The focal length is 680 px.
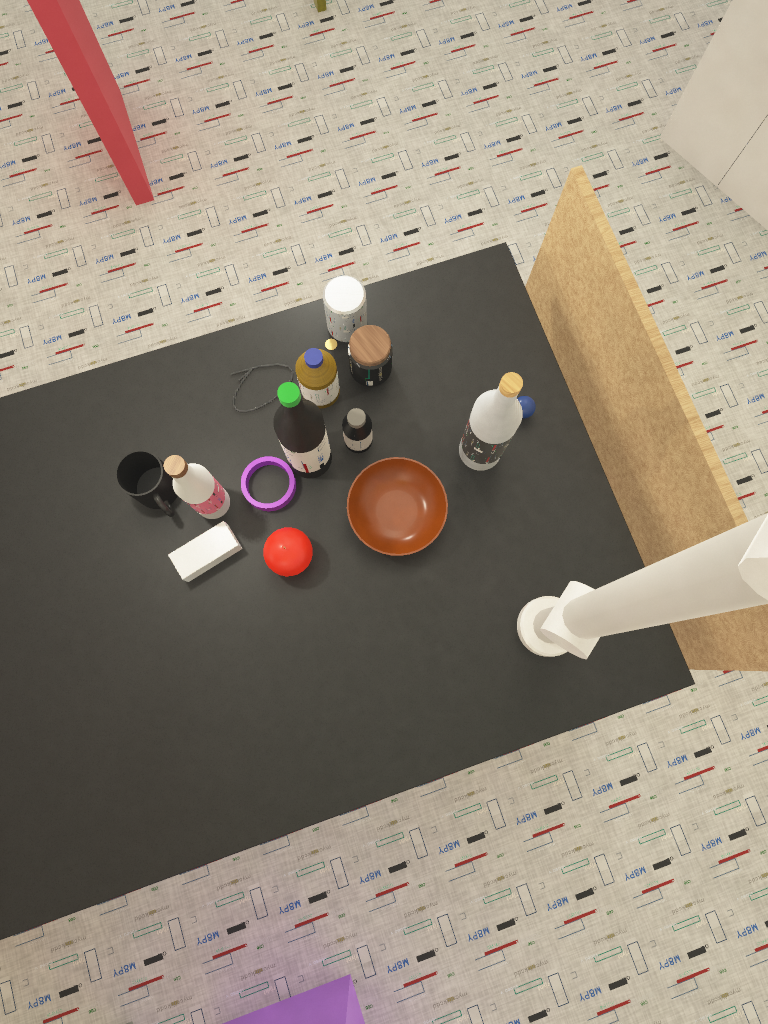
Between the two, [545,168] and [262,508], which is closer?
[262,508]

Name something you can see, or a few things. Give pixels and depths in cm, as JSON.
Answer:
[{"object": "bowl", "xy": [397, 506], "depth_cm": 119.0}]

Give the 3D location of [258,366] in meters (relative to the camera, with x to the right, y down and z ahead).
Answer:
(-0.229, -0.266, 1.245)

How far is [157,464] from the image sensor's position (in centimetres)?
118.3

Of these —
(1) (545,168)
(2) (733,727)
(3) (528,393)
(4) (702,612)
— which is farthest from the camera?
(1) (545,168)

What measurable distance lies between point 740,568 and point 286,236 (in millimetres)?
2184

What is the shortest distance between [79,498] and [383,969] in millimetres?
1491

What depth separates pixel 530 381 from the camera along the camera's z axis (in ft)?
4.09

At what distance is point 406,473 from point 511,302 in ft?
1.29

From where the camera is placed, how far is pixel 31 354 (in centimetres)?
219.4

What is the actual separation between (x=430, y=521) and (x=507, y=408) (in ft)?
0.90

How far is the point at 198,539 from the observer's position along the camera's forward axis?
1141 mm

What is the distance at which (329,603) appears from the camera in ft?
3.80

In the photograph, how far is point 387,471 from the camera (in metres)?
1.19

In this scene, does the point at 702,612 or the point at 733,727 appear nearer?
the point at 702,612

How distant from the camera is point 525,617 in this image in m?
1.12

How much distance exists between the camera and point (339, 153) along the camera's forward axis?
2.36 metres

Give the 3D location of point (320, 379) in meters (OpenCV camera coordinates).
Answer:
(-0.105, -0.219, 1.129)
